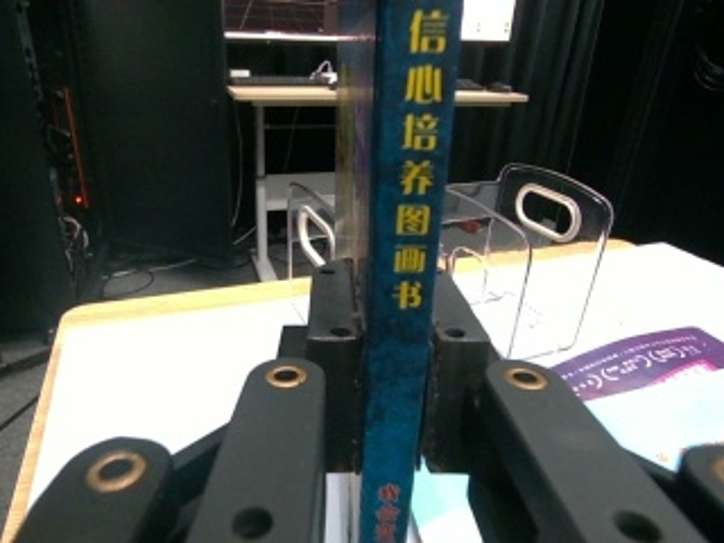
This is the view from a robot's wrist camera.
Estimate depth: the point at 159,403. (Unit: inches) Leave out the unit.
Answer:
14.6
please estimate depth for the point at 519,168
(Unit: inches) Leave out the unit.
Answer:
20.1
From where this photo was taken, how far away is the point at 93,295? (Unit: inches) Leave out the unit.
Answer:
64.8
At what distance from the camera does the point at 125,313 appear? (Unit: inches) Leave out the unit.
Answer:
19.2
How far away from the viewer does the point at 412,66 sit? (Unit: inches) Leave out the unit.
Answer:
2.3
